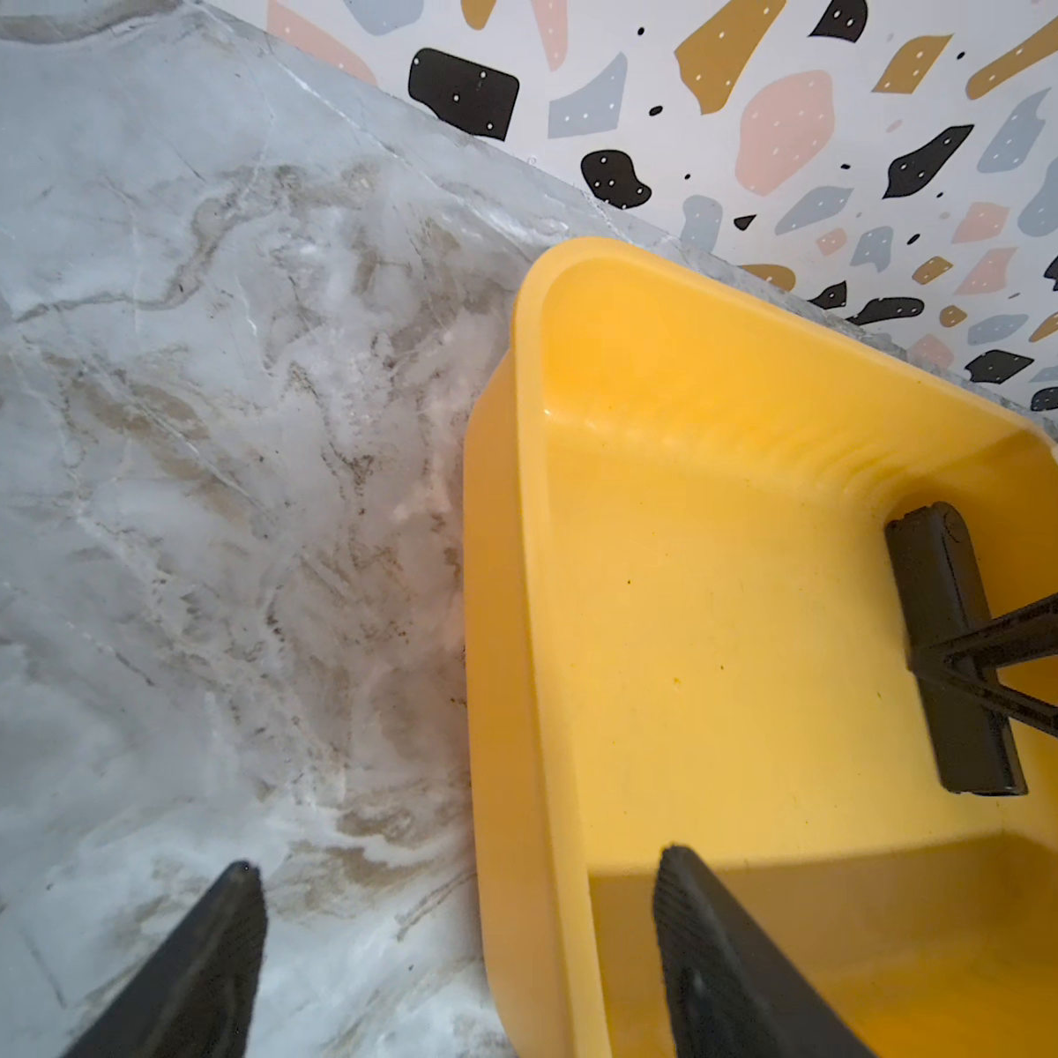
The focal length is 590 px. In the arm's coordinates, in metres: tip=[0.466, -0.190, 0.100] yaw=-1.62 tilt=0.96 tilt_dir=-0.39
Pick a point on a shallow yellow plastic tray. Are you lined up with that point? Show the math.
Shallow yellow plastic tray: pixel (698, 446)
Spot straight below the gripper: (319, 863)
Offset right in the picture ≈ 0.146 m
Offset up in the picture ≈ 0.150 m
Picture right, in the arm's axes = (cos(yaw), sin(yaw)) = (cos(-1.62), sin(-1.62)) = (-0.049, -0.999)
Picture up, in the arm's axes = (-sin(yaw), cos(yaw)) = (0.999, -0.049)
Move = offset right * picture right + offset up * picture up = 0.146 * (-0.049, -0.999) + 0.150 * (0.999, -0.049) = (0.143, -0.153) m
Target = tip + move = (0.466, -0.190) + (0.143, -0.153) = (0.609, -0.343) m
Distance to move = sqrt(0.143^2 + (-0.153)^2) = 0.209 m
Lined up (within 0.02 m)? 0.209 >= 0.02, so no
